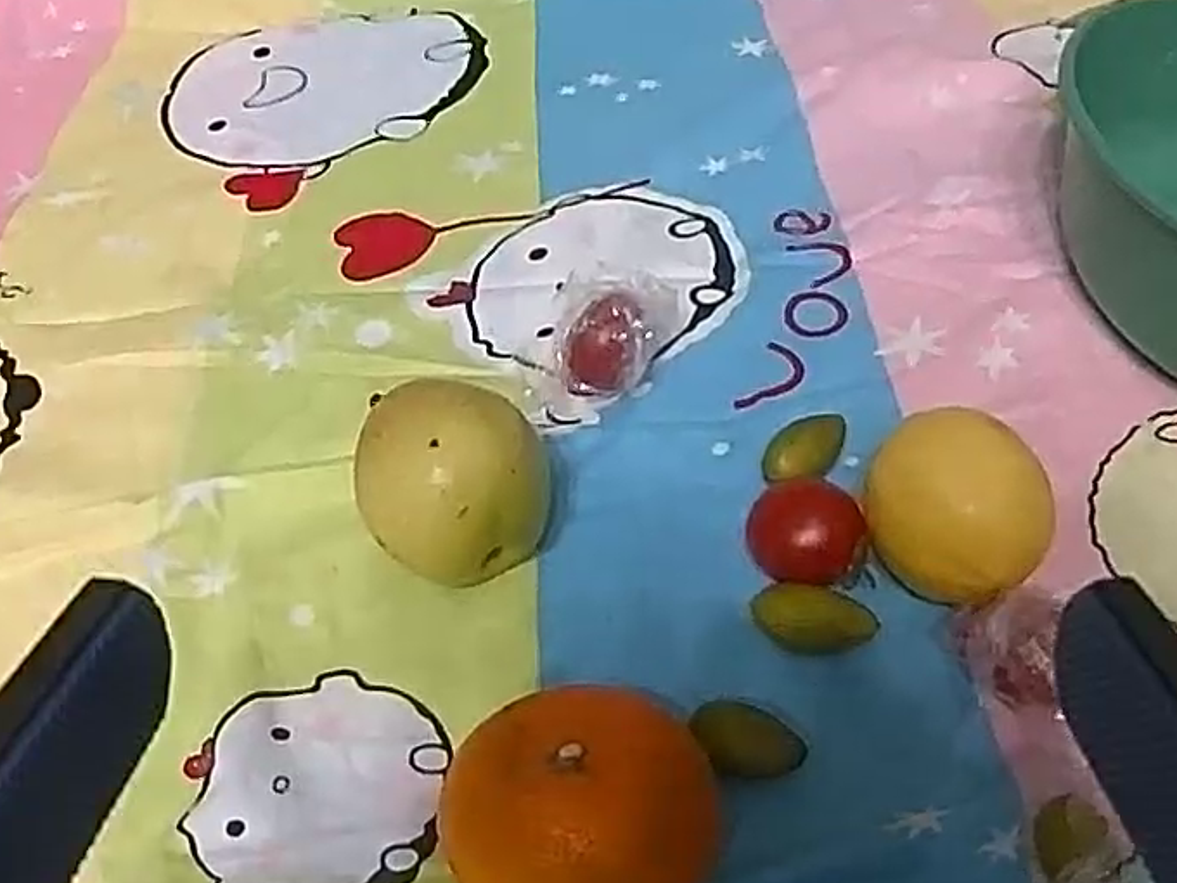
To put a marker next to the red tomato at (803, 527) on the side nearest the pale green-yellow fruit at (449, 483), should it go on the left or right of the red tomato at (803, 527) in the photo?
Left
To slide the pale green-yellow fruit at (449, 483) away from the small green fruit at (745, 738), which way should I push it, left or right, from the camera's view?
Left
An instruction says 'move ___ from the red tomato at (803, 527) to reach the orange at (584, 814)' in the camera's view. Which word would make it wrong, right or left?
Right
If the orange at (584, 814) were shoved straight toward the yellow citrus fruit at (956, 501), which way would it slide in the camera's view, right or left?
Right
